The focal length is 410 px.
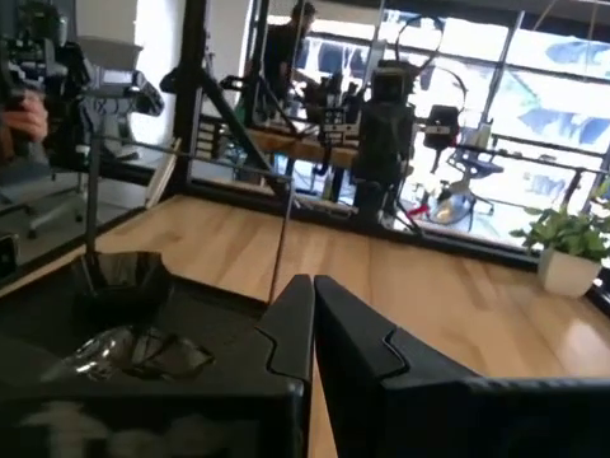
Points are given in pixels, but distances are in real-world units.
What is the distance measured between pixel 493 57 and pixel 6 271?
16.003ft

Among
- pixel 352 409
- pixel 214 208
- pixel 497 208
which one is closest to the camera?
pixel 352 409

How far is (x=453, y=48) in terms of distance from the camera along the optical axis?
4386mm

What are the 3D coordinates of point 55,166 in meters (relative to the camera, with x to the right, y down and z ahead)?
(-0.518, -0.130, 0.826)

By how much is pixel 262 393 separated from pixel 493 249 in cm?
81.4

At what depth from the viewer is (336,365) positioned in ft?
0.277

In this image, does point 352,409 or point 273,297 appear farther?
point 273,297

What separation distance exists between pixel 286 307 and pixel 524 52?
5.072 meters

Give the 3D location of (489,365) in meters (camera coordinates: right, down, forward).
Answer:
(0.191, 0.142, 0.437)

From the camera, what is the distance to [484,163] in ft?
14.353

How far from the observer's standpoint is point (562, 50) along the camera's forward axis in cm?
420.2

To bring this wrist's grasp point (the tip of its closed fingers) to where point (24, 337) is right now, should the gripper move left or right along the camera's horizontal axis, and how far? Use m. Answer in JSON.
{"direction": "left", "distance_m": 0.240}

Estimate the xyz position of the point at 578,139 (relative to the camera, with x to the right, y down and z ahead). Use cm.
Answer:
(279.1, -91.4, 432.8)

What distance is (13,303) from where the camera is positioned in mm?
371

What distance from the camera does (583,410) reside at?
1.43 inches

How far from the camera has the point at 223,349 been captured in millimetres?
373

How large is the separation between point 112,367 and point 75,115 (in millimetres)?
666

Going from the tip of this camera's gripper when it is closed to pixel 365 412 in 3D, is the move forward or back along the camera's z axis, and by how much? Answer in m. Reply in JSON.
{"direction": "back", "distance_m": 0.041}

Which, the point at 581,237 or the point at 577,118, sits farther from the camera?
the point at 577,118

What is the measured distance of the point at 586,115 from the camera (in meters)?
4.281

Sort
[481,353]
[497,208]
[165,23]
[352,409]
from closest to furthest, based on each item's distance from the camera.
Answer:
1. [352,409]
2. [481,353]
3. [165,23]
4. [497,208]

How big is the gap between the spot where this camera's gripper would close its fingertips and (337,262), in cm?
51.5

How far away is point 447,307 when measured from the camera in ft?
1.813

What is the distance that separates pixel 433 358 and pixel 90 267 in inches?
16.57

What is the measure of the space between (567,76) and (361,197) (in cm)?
452.6

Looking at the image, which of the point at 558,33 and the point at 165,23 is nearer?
the point at 165,23

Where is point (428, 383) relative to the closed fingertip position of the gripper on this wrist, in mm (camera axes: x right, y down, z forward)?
(12, 3, -53)
